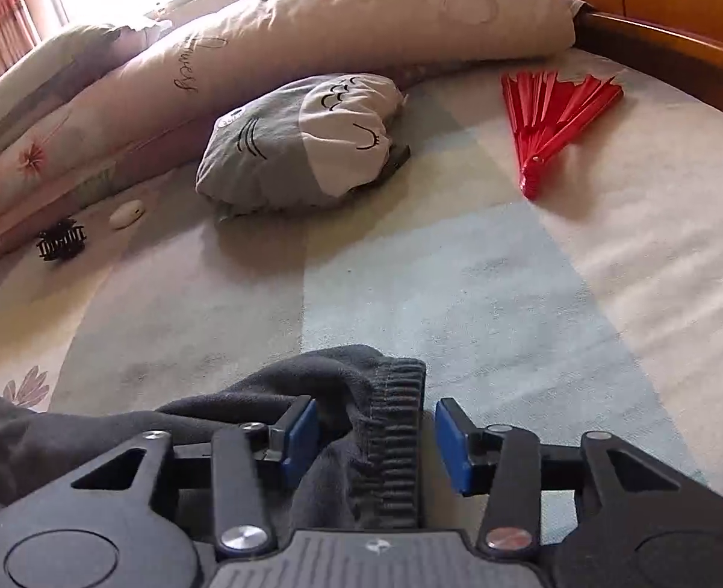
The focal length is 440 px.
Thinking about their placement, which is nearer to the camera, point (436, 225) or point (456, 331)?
point (456, 331)

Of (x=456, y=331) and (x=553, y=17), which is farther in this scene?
(x=553, y=17)

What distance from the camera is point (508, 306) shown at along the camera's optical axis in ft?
0.809

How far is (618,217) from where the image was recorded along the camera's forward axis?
0.897ft

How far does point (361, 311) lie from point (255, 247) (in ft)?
0.479

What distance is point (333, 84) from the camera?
1.471 ft

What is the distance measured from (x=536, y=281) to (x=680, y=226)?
4.65 inches

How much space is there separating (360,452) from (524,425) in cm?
7.9

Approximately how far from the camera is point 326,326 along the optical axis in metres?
0.278

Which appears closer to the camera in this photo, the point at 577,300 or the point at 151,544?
the point at 151,544

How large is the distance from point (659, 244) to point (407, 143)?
0.290m

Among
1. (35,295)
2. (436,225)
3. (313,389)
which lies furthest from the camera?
(35,295)

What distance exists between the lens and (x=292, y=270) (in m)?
0.337

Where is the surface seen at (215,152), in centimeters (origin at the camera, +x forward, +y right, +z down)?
(40.0, -14.1, -13.5)

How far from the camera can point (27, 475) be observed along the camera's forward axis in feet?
0.739

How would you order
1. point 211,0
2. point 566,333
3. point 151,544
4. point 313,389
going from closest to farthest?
point 151,544 < point 313,389 < point 566,333 < point 211,0

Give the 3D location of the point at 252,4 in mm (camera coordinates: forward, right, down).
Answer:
(610, -182, -474)

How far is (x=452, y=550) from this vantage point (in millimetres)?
51

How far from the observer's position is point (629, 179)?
30.3 cm

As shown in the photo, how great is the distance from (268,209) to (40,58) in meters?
0.661

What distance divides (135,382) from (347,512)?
21.8 centimetres

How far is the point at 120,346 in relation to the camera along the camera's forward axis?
13.03 inches

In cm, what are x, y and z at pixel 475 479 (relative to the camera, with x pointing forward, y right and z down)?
(9.0, 2.5, 4.0)
